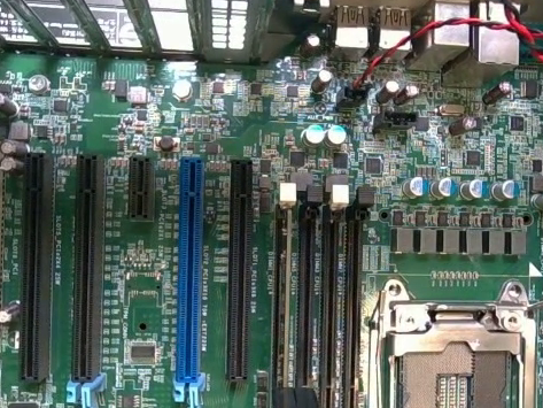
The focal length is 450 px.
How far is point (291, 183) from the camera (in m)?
0.18
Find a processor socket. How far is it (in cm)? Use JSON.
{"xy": [458, 376], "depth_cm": 20.0}
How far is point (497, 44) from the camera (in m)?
0.17
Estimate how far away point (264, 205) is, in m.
0.20
